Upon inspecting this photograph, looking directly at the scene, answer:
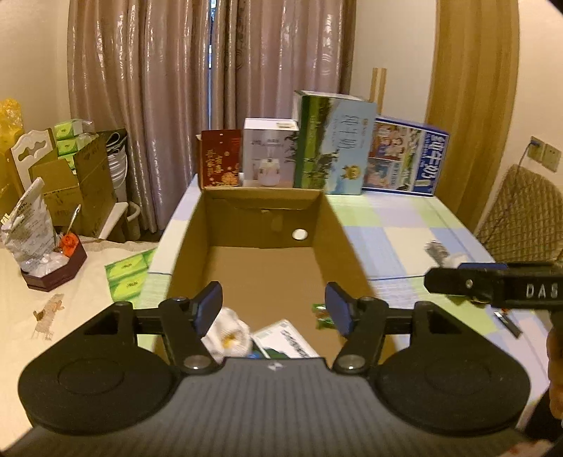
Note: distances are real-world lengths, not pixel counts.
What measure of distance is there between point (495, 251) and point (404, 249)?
2.297 feet

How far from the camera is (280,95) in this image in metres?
1.403

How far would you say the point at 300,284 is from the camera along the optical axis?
0.440 m

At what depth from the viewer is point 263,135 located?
0.624 m

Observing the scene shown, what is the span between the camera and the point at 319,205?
46.9 cm

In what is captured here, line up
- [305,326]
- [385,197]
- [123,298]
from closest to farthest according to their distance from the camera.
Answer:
[305,326], [123,298], [385,197]

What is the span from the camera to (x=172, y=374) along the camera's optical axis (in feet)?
0.176

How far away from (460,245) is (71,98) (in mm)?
2169

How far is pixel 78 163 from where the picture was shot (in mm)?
826

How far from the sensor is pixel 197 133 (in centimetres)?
150.7

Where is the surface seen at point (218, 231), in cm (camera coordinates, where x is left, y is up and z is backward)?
(10.7, -1.7, -49.3)

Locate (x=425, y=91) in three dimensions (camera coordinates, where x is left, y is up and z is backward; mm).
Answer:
(-518, 453, -717)

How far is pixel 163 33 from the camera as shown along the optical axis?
1.129m

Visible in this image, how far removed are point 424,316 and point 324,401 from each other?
0.052m

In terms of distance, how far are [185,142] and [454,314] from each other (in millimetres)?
1595

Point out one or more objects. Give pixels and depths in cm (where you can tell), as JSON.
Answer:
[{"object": "crumpled white cloth", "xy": [229, 334], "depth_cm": 27.9}, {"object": "open cardboard box", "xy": [331, 218], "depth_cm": 41.0}, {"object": "hexagonal dish", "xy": [56, 272], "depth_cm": 66.3}, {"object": "foil bag", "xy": [28, 229]}, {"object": "quilted chair", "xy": [521, 218]}]

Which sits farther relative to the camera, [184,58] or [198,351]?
[184,58]

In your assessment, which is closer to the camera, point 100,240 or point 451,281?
point 451,281
